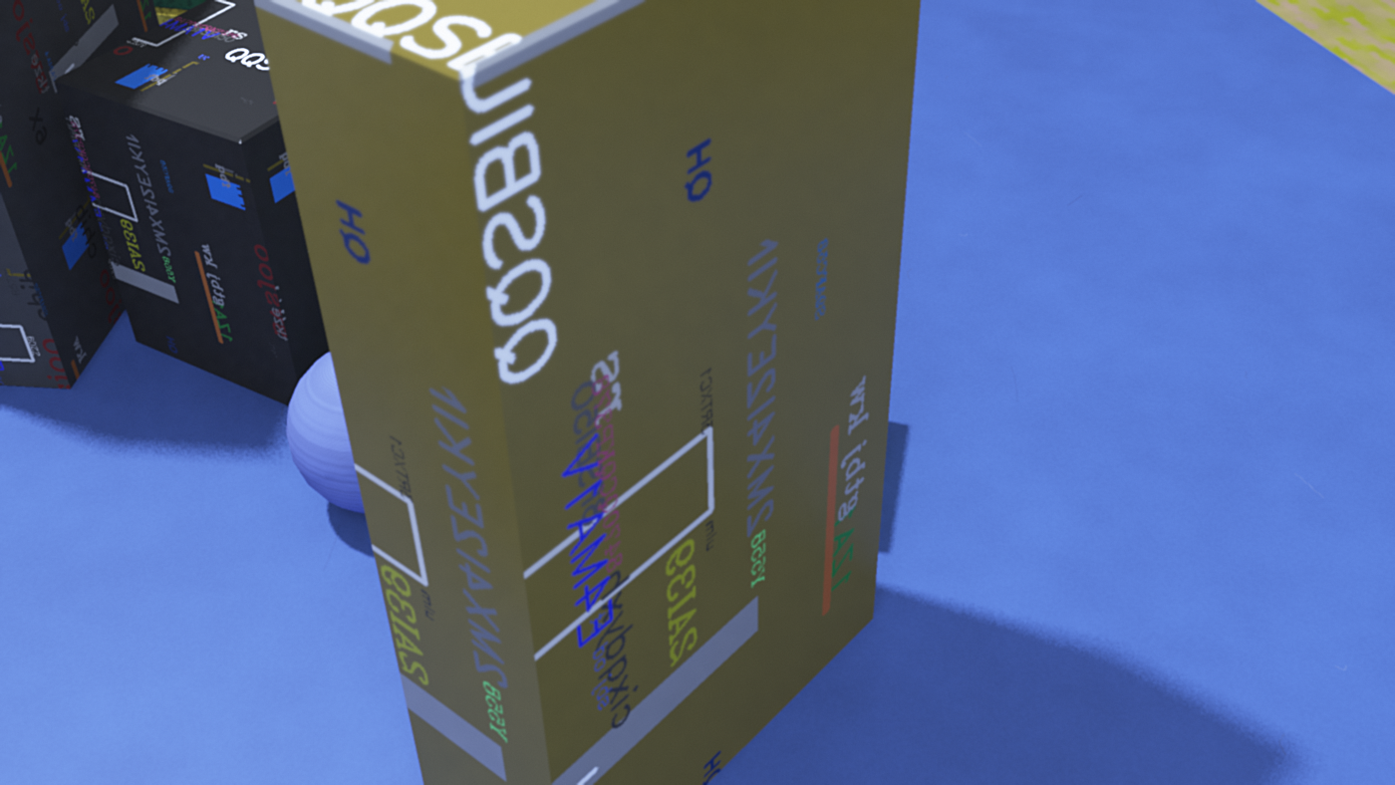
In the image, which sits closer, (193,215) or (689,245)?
(689,245)

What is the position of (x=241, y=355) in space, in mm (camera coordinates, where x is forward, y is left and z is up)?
(382, 114, 9)

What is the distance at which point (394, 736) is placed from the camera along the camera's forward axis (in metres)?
0.30

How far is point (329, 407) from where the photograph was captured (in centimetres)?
32.9

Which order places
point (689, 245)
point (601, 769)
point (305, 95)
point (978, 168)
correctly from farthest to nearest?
point (978, 168), point (601, 769), point (689, 245), point (305, 95)

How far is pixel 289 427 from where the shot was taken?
0.34 metres

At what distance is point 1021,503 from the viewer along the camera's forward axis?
1.155 ft

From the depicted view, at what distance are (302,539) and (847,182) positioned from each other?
0.557ft

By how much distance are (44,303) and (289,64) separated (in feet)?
0.72

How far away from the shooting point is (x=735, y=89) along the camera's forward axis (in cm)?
20.7

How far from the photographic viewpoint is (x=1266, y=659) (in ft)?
1.03

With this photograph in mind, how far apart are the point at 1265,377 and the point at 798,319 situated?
19.0 centimetres

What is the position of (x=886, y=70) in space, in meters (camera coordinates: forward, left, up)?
(0.236, -0.029, 0.050)

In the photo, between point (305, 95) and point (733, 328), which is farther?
point (733, 328)

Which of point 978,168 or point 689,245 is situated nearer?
point 689,245

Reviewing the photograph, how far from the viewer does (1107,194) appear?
1.494ft

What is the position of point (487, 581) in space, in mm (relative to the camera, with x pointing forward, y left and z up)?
(223, 31, -28)

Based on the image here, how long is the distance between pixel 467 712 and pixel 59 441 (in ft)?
0.58

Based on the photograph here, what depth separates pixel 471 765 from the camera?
10.35 inches

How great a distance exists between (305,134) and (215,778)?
0.15 meters

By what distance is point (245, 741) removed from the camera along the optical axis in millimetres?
303

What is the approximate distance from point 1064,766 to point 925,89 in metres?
0.28

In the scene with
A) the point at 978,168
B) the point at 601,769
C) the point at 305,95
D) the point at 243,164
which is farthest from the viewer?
the point at 978,168
